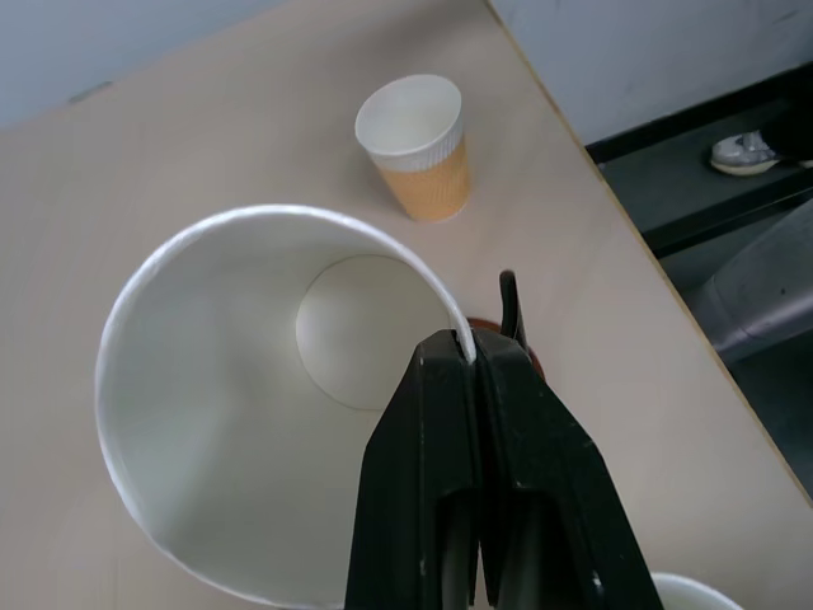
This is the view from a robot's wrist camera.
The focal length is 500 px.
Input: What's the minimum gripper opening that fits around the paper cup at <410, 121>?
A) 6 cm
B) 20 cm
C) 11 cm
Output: A)
